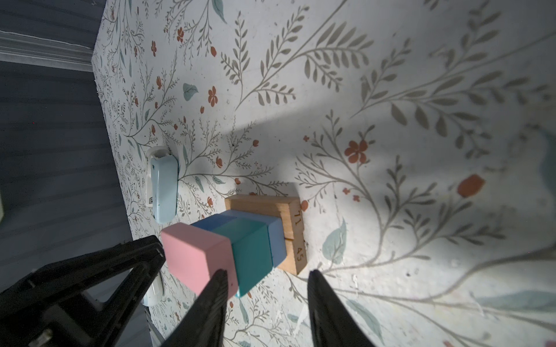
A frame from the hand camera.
Can you tell how far the point at 415,334 is from the camera?
1: 19.8 cm
2: 10.6 cm
Answer:
2
Determine whether the point at 193,235 is located at a distance greater than 20 cm from the camera.
1: No
2: Yes
Answer:
1
depth from camera for the point at 266,97
1: 14.5 cm
2: 7.3 cm
Answer:
1
Tell me the distance from the camera to the point at 73,33.
1: 47.7 cm
2: 24.0 cm
3: 12.1 cm
Answer:
1
What's the depth to the point at 467,164?
1: 8.1 cm
2: 16.1 cm
Answer:
1
